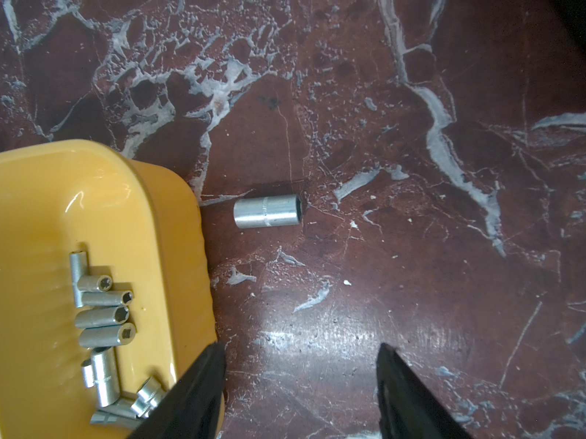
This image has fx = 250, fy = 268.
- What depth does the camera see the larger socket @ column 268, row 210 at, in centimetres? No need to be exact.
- 17 cm, roughly.
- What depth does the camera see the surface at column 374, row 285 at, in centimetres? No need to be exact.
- The surface at column 374, row 285 sits about 18 cm away.
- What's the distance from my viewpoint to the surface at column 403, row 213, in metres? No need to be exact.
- The camera is 0.17 m from the surface at column 403, row 213.
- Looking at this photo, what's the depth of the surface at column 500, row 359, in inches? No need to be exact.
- 6 in from the camera.
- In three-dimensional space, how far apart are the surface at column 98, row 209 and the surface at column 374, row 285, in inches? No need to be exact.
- Around 10 in.
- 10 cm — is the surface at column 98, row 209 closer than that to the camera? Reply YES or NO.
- NO
